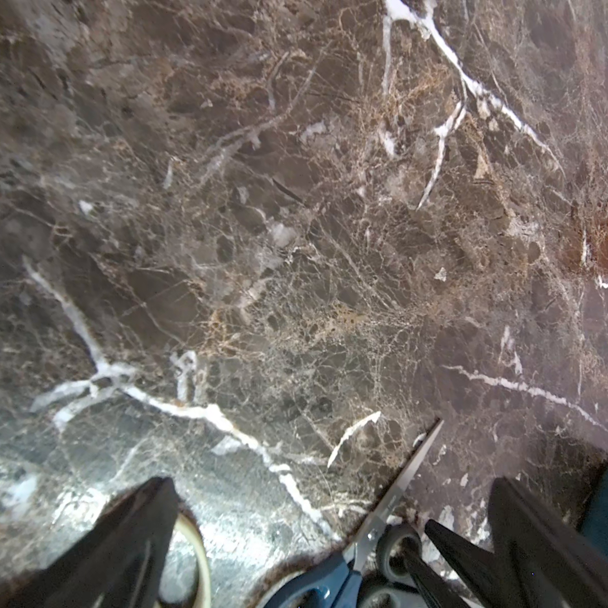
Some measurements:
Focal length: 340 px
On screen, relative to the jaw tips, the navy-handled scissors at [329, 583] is lower.
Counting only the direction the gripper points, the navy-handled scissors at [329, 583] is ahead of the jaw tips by 0.041 m.
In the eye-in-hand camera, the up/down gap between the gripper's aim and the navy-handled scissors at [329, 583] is 0.127 m down.
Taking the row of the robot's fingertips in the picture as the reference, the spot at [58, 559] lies below it.
